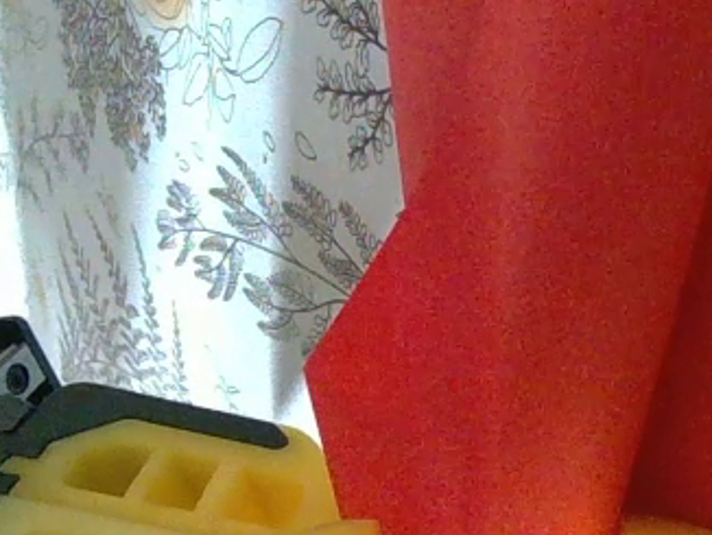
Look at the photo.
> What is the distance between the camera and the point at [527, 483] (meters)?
Estimated at 0.088 m.
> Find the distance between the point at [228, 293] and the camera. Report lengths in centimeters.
Maybe 18.6 cm.
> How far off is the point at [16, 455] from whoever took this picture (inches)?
Around 5.3 in.
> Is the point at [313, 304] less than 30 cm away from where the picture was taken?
Yep
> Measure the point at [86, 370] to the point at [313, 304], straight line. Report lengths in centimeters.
approx 19.1 cm
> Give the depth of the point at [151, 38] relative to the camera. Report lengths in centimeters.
The camera is 19.4 cm from the point at [151, 38].
